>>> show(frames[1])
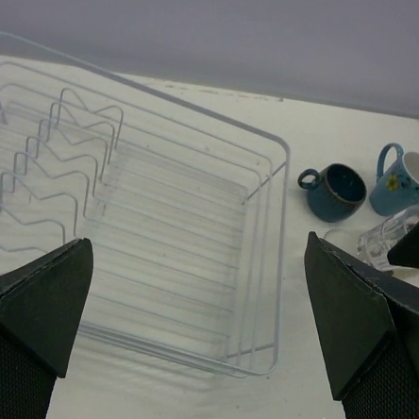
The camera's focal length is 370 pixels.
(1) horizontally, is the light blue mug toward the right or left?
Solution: right
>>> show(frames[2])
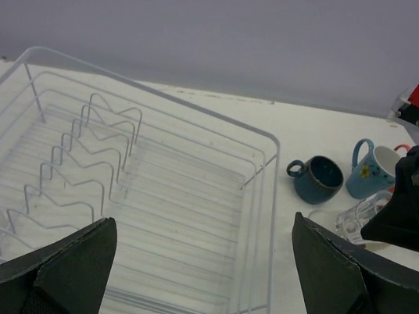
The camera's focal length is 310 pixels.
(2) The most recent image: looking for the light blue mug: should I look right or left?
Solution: right
